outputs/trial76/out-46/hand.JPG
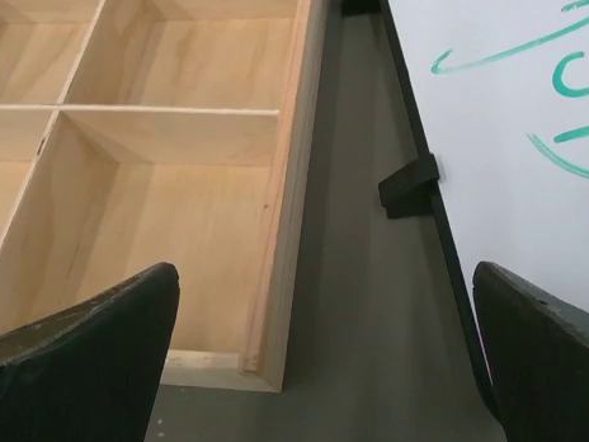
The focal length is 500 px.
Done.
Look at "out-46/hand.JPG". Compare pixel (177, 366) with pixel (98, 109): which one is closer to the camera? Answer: pixel (177, 366)
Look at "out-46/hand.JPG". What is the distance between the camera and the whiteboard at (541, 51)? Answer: 195 mm
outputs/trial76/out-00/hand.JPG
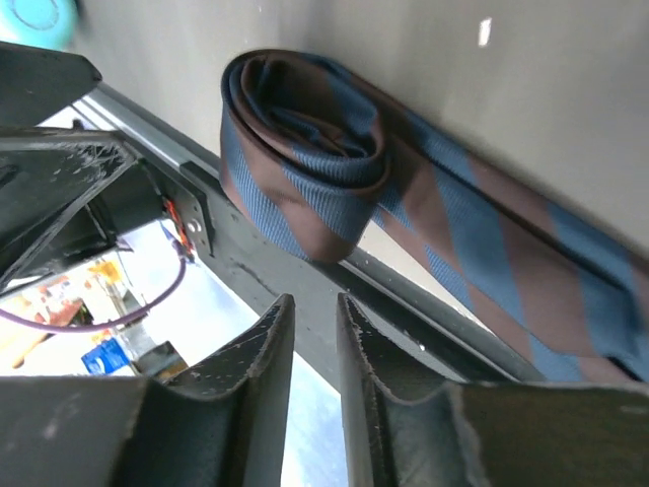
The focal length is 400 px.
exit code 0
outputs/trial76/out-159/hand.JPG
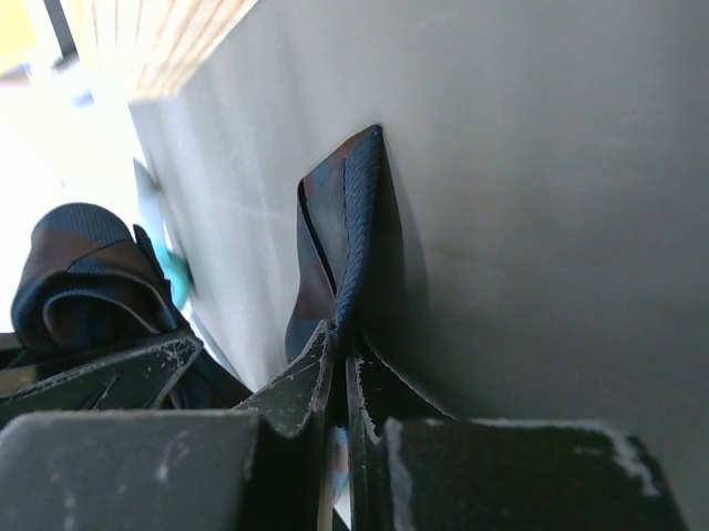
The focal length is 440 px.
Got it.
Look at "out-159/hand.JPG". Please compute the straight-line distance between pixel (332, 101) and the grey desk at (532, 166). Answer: 67 mm
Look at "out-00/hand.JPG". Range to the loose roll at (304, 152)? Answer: 140 mm
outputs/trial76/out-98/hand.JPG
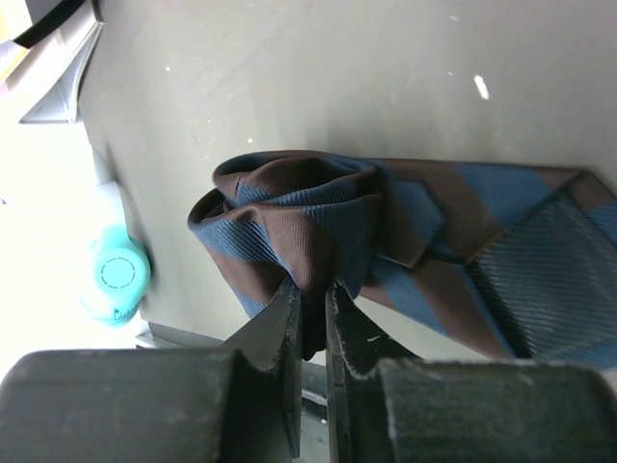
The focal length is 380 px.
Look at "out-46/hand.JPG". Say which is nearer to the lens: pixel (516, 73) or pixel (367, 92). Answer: pixel (516, 73)
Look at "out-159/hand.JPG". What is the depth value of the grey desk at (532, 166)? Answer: 72 mm
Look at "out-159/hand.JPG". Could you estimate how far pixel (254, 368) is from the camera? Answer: 353 mm
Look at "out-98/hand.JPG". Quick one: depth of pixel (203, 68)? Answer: 250 mm
